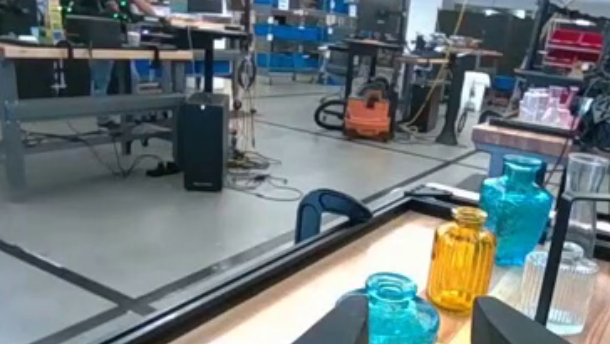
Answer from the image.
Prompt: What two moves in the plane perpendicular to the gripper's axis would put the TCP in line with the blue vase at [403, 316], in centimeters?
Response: right 0.4cm, down 11.3cm

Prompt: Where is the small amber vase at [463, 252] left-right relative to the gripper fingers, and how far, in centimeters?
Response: right 6.9cm

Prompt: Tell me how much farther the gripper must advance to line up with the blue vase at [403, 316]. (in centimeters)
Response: 20.4cm

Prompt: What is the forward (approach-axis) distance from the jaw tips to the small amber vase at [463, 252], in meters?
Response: 0.383m

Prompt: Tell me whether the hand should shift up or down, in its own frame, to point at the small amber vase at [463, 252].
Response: down

